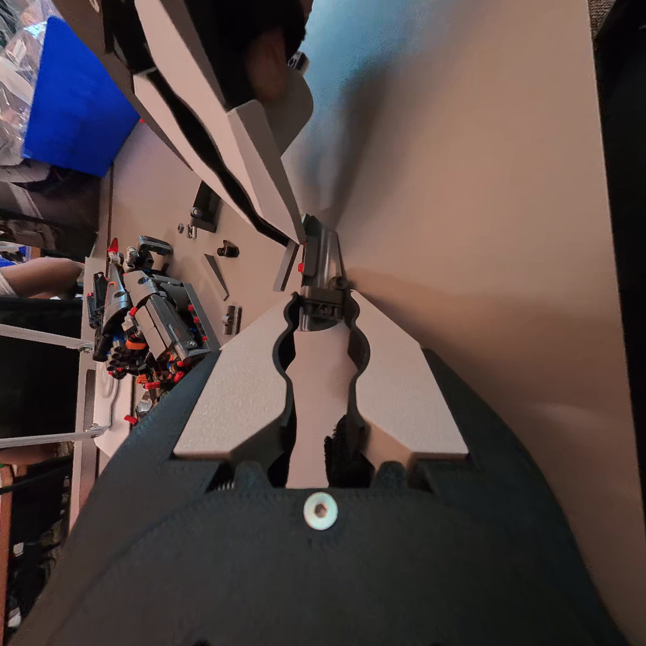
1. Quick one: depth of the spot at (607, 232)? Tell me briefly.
About 9.1cm.
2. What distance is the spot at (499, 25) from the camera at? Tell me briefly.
Somewhere near 11.5cm.
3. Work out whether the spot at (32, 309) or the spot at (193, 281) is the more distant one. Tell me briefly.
The spot at (32, 309), I'd say.
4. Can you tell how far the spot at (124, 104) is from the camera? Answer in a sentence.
That's 37.1cm.
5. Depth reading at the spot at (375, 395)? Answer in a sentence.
It's 7.6cm away.
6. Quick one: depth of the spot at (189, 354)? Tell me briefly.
Estimated at 20.8cm.
